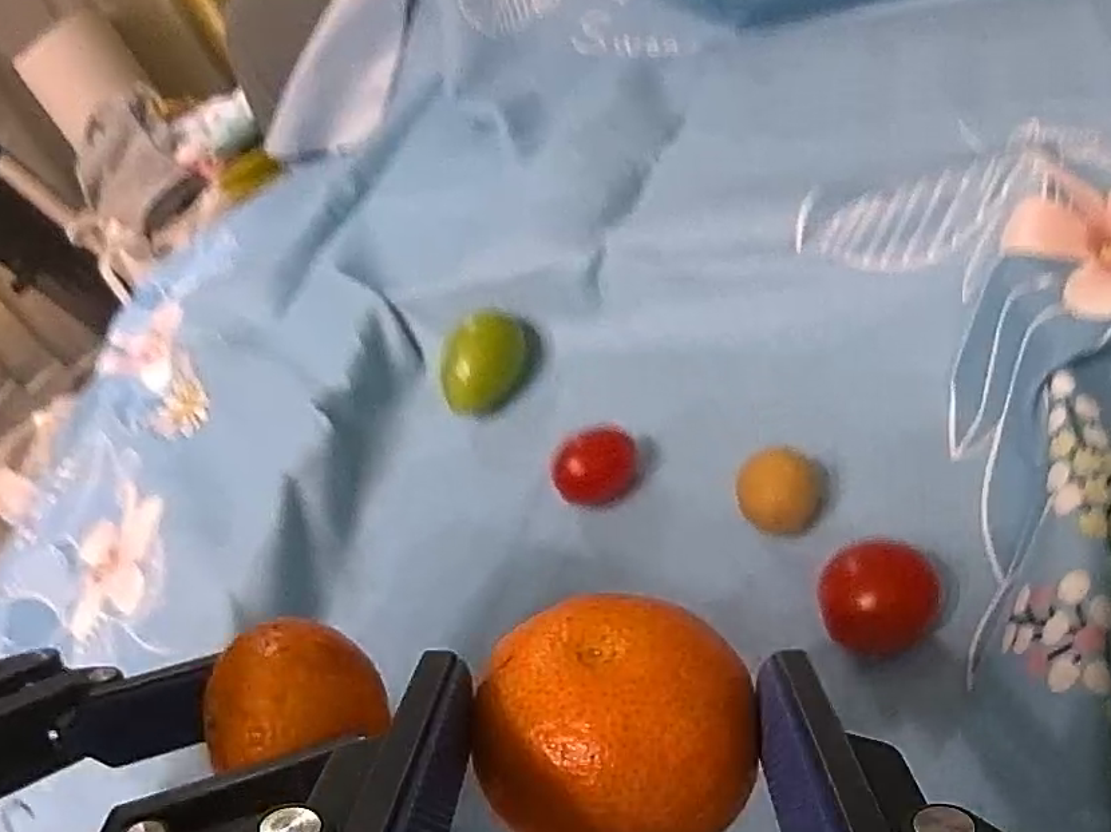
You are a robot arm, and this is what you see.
(1) If the photo were a map with north at the top, would the green oval fruit at <489, 347> be north of the orange fruit at <616, 733>?
[A] yes [B] no
Solution: [A]
(2) If an ultrasonic sensor beside the lens pinged both, which echo would return last: the green oval fruit at <489, 347> or the orange fruit at <616, 733>?
[A] the green oval fruit [B] the orange fruit
Solution: [A]
(3) If a horizontal line sweeps up the photo from its bottom edge, which would it touch first, the green oval fruit at <489, 347> or the dull yellow round fruit at <779, 486>?
[A] the green oval fruit [B] the dull yellow round fruit
Solution: [B]
(4) If a sheet slid horizontally across the camera's lens and covered the dull yellow round fruit at <779, 486> before the green oval fruit at <489, 347>, which side did it come in from, right or left?
[A] left [B] right
Solution: [B]
(5) If the true camera distance of the dull yellow round fruit at <779, 486> were mistakenly recorded as the distance of the orange fruit at <616, 733>, would the recorded value for the orange fruit at <616, 733> be too low or too high?
[A] too low [B] too high
Solution: [B]
(6) Swinging the camera left or right would put the dull yellow round fruit at <779, 486> closer to the centre of view. Which is it?
[A] left [B] right
Solution: [B]
